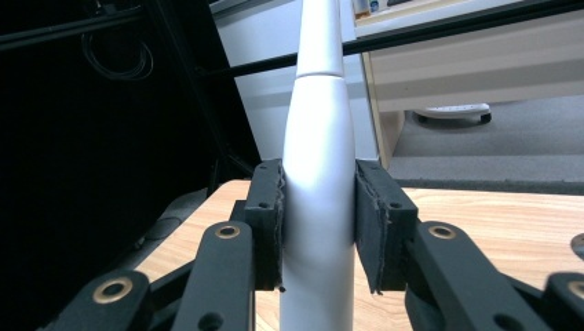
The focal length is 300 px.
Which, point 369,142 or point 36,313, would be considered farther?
point 369,142

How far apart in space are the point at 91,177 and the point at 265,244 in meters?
1.259

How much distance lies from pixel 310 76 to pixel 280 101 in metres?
1.497

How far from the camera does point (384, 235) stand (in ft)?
0.242

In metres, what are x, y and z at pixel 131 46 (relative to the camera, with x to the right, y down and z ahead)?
(-0.649, -0.483, 1.207)

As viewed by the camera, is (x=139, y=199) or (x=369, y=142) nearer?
(x=139, y=199)

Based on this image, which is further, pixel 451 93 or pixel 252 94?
pixel 252 94

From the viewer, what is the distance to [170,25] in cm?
111.3

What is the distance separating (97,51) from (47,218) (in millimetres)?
618

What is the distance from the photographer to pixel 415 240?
71 mm

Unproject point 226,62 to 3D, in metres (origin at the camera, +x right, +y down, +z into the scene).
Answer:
(-0.282, -0.445, 1.301)

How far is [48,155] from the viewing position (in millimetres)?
987

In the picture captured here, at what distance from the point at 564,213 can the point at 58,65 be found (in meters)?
1.334

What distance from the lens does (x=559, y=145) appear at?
131.8cm

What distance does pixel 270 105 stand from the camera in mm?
1608

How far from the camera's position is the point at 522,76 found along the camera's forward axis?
1.097 metres

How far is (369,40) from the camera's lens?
905 millimetres

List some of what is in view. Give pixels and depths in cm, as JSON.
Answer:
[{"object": "toothbrush handle", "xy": [317, 207], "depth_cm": 9.2}]
